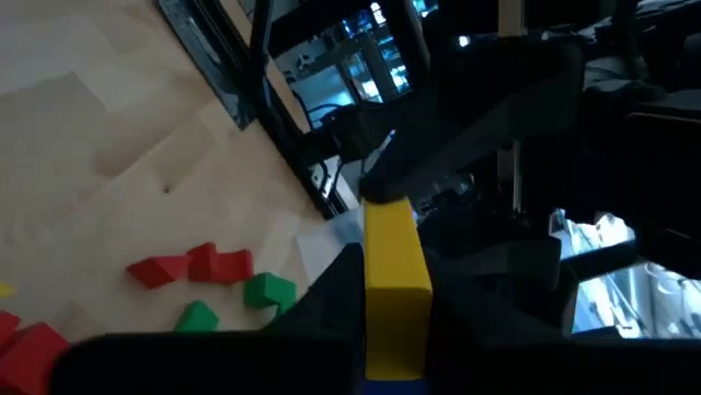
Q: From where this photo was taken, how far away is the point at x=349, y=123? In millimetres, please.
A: It's about 541 millimetres away.
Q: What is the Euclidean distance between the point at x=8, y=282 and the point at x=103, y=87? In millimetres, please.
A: Somewhere around 189 millimetres.
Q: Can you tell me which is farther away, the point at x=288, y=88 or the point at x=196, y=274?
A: The point at x=288, y=88 is further away.
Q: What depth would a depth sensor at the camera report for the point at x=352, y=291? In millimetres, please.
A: Roughly 74 millimetres.
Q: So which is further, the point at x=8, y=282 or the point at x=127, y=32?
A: It would be the point at x=127, y=32.
